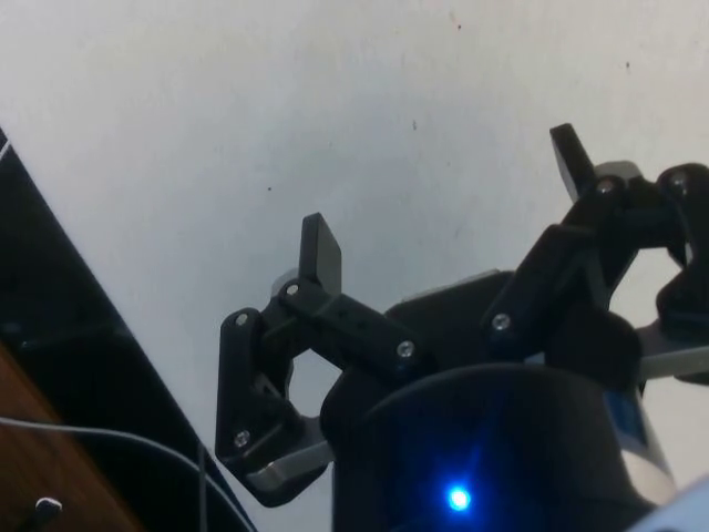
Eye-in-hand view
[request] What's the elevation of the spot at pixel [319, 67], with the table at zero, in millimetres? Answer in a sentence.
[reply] It's 0 millimeters up.
